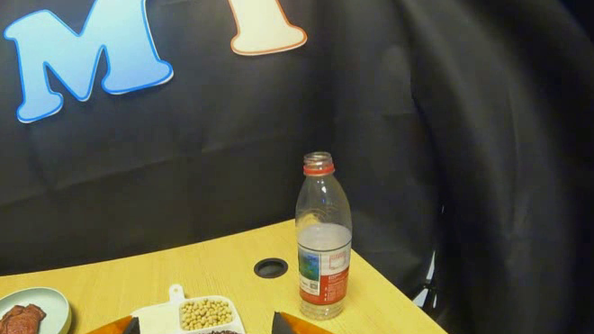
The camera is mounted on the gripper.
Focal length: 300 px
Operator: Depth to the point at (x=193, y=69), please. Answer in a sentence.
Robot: The distance from the camera to the point at (x=193, y=69) is 486 mm.
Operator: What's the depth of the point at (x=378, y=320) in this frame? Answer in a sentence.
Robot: The image puts the point at (x=378, y=320) at a depth of 295 mm.
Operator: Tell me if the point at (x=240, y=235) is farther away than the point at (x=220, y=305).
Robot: Yes
